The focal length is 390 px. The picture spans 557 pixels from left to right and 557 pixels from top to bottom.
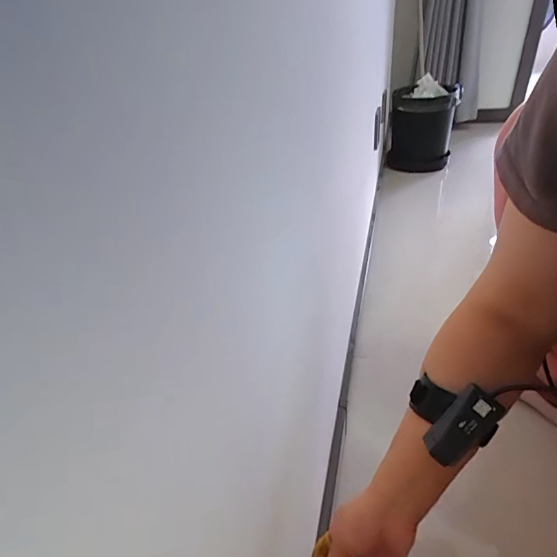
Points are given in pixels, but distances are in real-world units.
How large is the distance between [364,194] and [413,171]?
342 millimetres

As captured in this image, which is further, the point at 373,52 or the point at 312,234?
the point at 312,234

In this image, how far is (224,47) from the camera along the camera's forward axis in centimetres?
45.1

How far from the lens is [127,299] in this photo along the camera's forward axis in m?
1.109

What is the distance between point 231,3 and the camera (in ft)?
1.245

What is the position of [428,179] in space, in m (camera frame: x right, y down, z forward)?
(0.587, -0.390, 1.532)

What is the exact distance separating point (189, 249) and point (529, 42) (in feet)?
6.238

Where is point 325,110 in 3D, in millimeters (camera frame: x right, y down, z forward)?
(114, -408, 947)

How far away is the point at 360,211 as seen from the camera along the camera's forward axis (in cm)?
135.7

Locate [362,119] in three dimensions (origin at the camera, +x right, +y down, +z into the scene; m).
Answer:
(0.246, -0.463, 1.140)

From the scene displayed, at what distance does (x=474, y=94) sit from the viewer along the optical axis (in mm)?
1876

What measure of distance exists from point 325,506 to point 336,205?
96.3 centimetres

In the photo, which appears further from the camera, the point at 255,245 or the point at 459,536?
the point at 255,245

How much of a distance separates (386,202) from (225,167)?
2.666 feet

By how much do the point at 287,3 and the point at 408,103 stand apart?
1.013m

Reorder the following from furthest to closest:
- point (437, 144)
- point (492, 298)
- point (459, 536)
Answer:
point (437, 144), point (459, 536), point (492, 298)

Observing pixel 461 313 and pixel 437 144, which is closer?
pixel 461 313

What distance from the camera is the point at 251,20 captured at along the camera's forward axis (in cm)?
47.1

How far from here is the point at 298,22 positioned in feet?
2.183

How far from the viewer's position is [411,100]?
4.801 ft

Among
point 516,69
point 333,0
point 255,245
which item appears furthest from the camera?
point 516,69

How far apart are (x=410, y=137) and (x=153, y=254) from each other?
43.00 inches

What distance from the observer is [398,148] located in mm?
1525
